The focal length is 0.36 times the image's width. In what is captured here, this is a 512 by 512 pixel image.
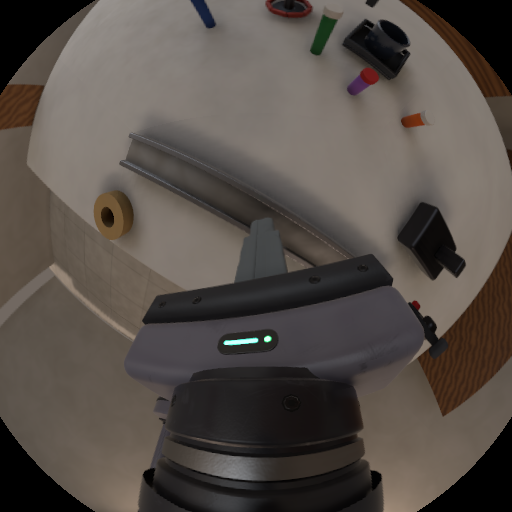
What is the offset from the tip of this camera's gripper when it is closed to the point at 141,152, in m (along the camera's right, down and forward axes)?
(-0.181, -0.129, 0.021)

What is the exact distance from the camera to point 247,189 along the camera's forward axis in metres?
0.216

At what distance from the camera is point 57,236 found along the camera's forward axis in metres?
1.293

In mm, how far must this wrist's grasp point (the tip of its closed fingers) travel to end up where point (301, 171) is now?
117

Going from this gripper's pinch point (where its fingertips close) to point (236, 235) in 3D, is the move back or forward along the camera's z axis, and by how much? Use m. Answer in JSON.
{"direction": "forward", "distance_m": 0.098}

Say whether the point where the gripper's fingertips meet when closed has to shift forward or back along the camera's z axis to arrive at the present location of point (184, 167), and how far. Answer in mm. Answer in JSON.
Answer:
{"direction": "forward", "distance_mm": 32}

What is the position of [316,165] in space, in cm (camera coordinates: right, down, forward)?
(8.5, -12.7, 22.5)

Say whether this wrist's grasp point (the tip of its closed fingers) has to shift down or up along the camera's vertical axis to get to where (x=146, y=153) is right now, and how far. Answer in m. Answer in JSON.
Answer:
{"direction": "up", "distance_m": 0.125}

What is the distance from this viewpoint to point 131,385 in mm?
1479

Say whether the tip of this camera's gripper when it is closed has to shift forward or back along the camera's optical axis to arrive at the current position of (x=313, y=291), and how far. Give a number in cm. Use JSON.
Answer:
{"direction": "back", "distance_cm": 12.1}

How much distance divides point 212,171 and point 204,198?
1.64 inches

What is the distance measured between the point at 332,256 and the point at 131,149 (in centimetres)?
35.5

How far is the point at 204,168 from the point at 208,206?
2.00 inches

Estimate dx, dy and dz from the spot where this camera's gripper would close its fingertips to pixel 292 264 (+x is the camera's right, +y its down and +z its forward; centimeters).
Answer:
(5.2, 4.1, 11.4)

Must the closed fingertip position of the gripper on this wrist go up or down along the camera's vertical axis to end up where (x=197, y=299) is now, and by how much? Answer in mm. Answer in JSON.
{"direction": "down", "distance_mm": 46}

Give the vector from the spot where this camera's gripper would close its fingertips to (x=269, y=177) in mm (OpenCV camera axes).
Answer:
(10, -83, 55)

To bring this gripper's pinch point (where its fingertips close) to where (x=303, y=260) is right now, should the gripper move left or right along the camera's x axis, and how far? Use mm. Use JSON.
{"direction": "right", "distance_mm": 59}

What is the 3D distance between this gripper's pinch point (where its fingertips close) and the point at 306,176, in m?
0.117

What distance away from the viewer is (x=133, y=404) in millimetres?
1297

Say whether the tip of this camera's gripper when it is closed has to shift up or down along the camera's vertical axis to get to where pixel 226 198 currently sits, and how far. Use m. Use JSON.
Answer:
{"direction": "up", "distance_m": 0.050}
